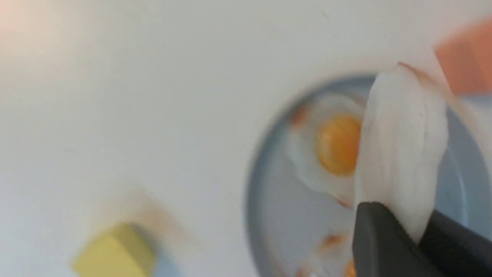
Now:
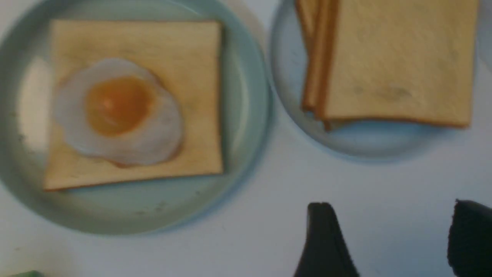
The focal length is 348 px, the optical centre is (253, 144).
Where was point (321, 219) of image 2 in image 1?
on the gripper
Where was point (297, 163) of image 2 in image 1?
out of view
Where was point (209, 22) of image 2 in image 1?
out of view
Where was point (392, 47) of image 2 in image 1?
out of view
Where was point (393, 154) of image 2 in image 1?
out of view
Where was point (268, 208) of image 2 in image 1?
out of view
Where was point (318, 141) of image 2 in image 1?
out of view
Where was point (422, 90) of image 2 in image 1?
out of view
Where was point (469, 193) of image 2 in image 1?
out of view
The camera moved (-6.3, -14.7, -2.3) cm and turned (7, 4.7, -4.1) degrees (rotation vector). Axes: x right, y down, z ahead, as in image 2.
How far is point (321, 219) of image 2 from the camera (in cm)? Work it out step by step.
Same point in image 1: it moves with the camera, so can't triangulate
Depth ≈ 9.9 cm
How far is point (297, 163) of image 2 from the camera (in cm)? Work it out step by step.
Same point in image 1: out of view, so can't triangulate
Depth ≈ 29.0 cm
